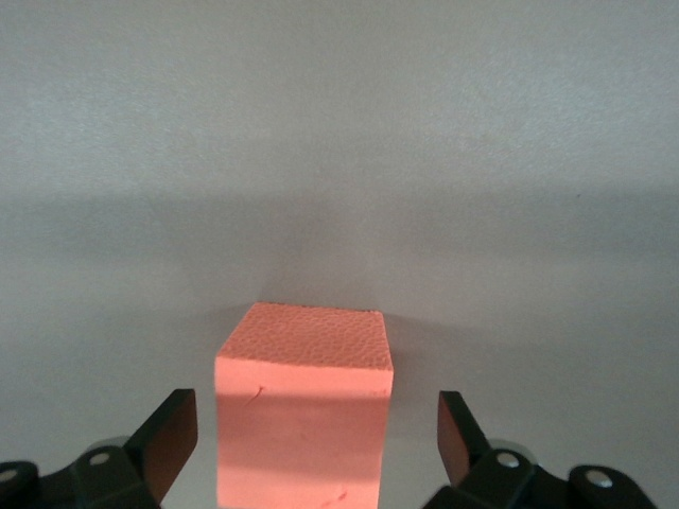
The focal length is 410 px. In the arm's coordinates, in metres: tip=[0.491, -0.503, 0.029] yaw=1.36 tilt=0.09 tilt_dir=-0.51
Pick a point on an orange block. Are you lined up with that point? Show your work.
Orange block: at (305, 373)
Spot straight below the gripper: (317, 414)
Gap right in the picture ~ -0.001 m
Gap up in the picture ~ 0.029 m
Picture right, in the arm's axes = (cos(yaw), sin(yaw)) = (cos(1.36), sin(1.36)) = (0.209, 0.978)
Picture up, in the arm's axes = (-sin(yaw), cos(yaw)) = (-0.978, 0.209)
Move = gap right * picture right + gap up * picture up = -0.001 * (0.209, 0.978) + 0.029 * (-0.978, 0.209) = (-0.029, 0.005) m
Target = tip + move = (0.491, -0.503) + (-0.029, 0.005) = (0.462, -0.498) m
Length of the move = sqrt((-0.029)**2 + 0.005**2) = 0.029 m
Lined up (within 0.02 m)? 0.029 >= 0.02, so no
